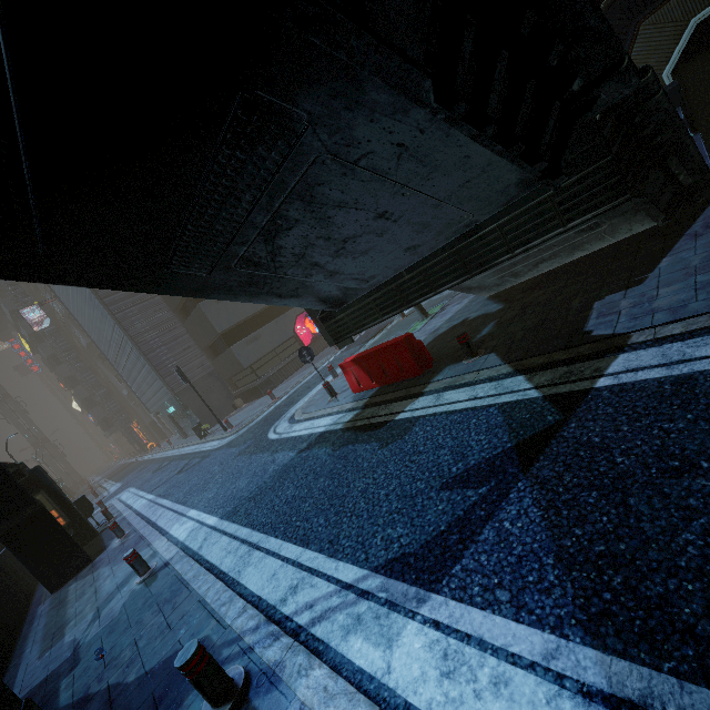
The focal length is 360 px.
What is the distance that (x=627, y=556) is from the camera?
2.36m

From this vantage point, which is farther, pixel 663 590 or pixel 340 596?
pixel 340 596

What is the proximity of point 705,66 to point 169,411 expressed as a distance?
29.0 metres

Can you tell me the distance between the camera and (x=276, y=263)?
477 centimetres

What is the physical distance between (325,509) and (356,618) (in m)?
2.09

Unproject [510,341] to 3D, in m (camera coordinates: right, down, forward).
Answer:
(2.90, -0.26, 6.59)

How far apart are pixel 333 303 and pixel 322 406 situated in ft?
15.7

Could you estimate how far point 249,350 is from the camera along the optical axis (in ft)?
69.8

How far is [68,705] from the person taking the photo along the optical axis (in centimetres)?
469

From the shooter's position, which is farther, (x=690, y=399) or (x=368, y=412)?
(x=368, y=412)

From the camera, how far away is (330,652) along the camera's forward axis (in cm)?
308

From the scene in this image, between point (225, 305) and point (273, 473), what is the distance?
15.3 m

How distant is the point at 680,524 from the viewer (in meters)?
2.34

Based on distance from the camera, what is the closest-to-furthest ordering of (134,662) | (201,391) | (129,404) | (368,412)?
1. (134,662)
2. (368,412)
3. (201,391)
4. (129,404)

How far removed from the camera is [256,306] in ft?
73.1

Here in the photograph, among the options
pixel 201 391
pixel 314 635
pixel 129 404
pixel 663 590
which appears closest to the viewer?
pixel 663 590

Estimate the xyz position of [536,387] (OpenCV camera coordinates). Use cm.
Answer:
(245, 44, 480)

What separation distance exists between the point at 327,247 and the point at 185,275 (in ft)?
6.34

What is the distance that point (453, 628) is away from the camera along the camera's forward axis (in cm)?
262

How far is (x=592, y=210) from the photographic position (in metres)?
3.79

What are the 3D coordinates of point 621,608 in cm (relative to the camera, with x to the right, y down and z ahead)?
(160, 152, 213)

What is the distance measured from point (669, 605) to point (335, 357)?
653 inches

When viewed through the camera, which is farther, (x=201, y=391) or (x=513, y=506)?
(x=201, y=391)
